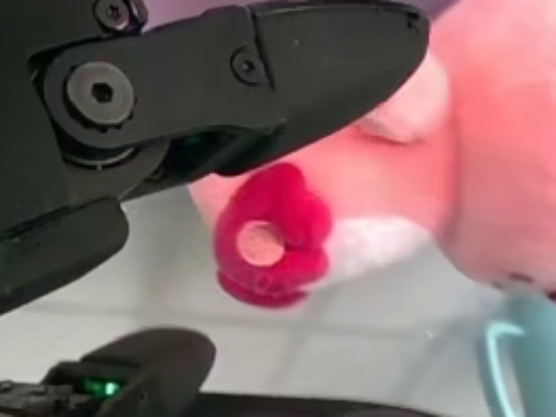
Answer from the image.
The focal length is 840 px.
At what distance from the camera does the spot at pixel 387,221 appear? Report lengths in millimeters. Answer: 242 mm.
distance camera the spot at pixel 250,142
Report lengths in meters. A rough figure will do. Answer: 0.10 m.
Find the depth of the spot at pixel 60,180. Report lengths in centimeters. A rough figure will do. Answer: 8 cm.
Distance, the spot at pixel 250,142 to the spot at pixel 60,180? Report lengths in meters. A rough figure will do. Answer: 0.03 m.
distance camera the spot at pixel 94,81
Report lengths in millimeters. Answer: 85 mm.
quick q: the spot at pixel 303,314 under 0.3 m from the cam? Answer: No.
